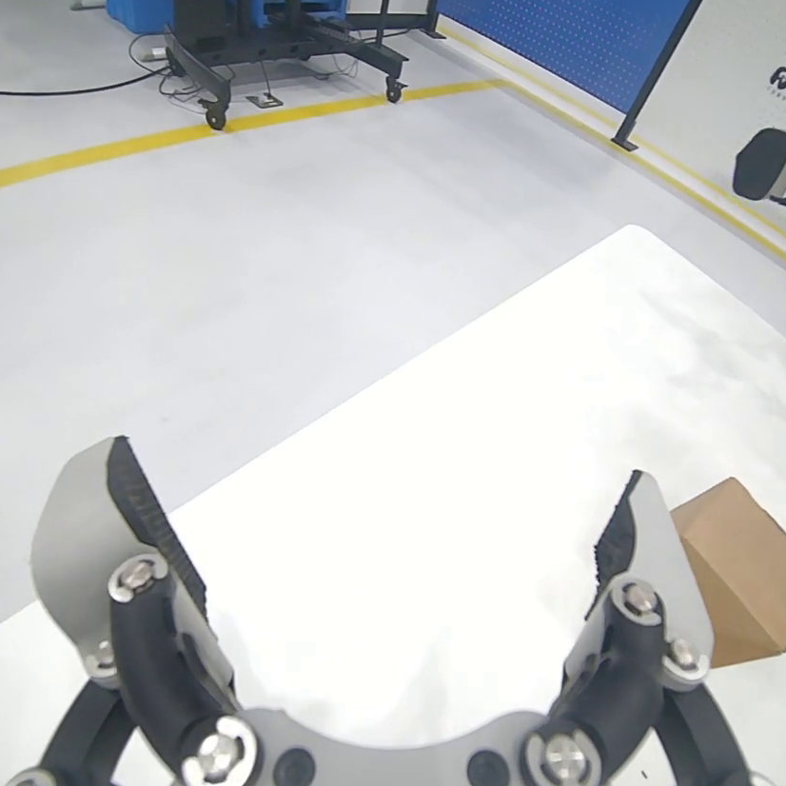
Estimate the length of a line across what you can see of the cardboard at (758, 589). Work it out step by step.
Actual size: about 10.7 cm
Endpoints: (729, 478), (775, 654)
Size in pixels = sqrt((775 - 729)^2 + (654 - 478)^2) = 182 px
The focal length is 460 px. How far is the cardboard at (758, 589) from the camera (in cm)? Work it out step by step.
Depth = focal length * actual size / size in pixels = 460 * 10.7 / 182 = 27.0 cm
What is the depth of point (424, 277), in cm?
147.2
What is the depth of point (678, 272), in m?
0.607
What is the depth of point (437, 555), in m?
0.295
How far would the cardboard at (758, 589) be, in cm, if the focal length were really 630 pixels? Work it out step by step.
Depth = focal length * actual size / size in pixels = 630 * 10.7 / 182 = 37.0 cm
